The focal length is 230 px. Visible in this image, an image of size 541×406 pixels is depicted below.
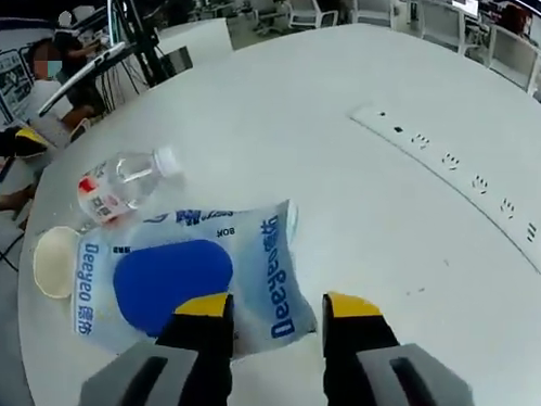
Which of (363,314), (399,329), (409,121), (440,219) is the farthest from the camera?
(409,121)

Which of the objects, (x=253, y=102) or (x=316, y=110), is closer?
(x=316, y=110)

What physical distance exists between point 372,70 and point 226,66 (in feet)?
1.029

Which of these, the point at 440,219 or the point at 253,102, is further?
the point at 253,102

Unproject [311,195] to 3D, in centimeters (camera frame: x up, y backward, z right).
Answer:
(0.6, -19.0, 3.5)

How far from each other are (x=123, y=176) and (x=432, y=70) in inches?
21.77

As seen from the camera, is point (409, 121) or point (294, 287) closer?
point (294, 287)

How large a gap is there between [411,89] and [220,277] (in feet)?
1.194

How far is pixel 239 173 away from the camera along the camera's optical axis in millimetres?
222

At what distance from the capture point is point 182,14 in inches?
128.15

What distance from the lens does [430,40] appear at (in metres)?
1.277

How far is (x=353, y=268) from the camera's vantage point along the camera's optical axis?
14.6cm

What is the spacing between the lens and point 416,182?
17.7cm

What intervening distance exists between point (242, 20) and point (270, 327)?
5273 millimetres

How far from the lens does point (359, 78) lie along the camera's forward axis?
310mm

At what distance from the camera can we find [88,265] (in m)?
0.161

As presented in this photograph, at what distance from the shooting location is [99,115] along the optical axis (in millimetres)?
1187

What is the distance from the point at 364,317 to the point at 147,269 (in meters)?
0.160

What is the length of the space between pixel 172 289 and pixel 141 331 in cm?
4.5

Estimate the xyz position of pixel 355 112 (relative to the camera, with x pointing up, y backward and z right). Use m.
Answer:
(0.111, -0.253, 0.105)

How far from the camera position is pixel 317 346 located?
119 millimetres

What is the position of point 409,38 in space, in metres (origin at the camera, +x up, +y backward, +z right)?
(0.519, -0.484, 0.444)

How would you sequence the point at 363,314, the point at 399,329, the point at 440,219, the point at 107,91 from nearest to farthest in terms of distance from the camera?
the point at 363,314, the point at 399,329, the point at 440,219, the point at 107,91
